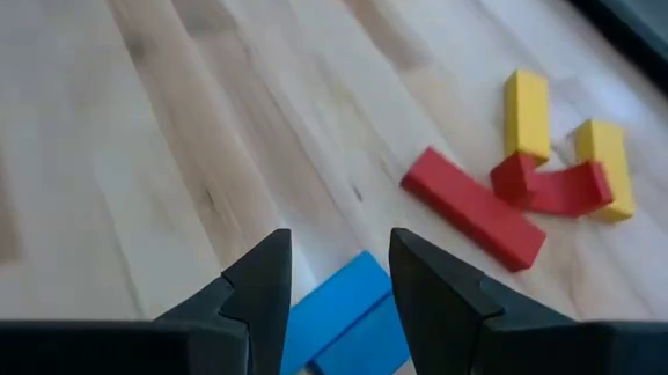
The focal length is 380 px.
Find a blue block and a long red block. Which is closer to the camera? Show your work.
Blue block: pixel (339, 301), depth ≈ 19.2 cm
Long red block: pixel (484, 218), depth ≈ 22.9 cm
Depths: 19.2 < 22.9
Answer: blue block
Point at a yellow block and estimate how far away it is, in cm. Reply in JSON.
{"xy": [527, 108], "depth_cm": 27.4}
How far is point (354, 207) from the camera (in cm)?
23.3
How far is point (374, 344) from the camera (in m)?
0.186
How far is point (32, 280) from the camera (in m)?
0.186
